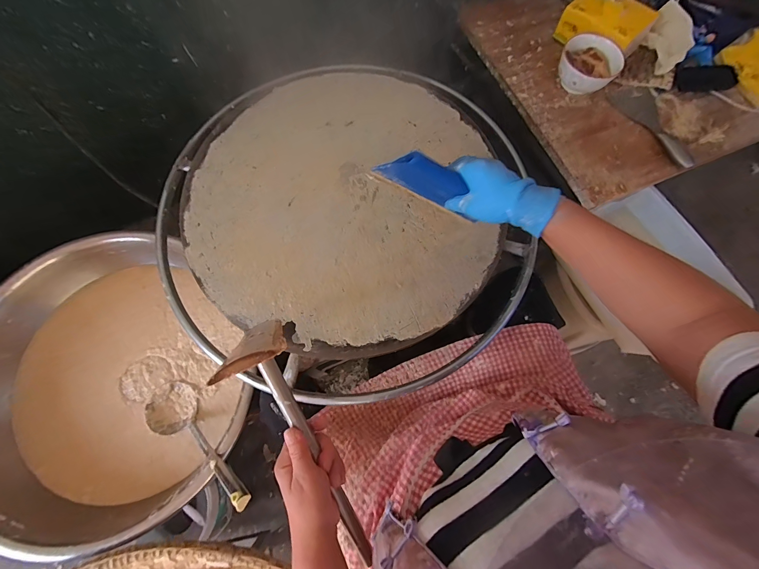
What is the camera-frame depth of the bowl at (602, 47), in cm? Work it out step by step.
Opposite edges: (558, 64), (624, 64)
True size across the line of sight ≈ 13.7 cm
Apparent size = 624 - 558 = 66 px
Focal length ≈ 320 px
Distance = focal length × true size / apparent size = 320 × 13.7 / 66 = 66.4 cm
